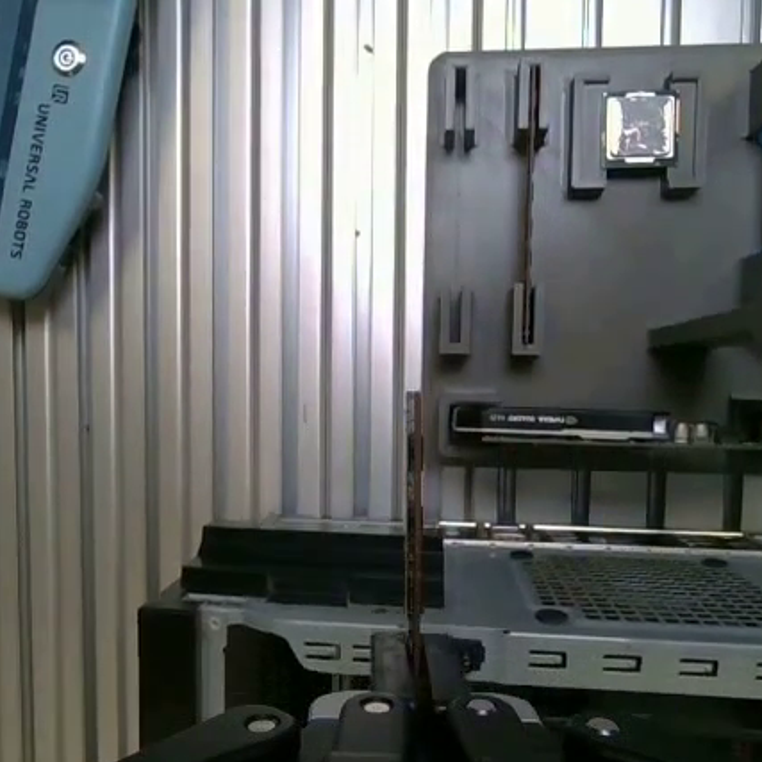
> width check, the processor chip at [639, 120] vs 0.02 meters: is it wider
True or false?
true
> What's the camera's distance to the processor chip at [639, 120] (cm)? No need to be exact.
34 centimeters
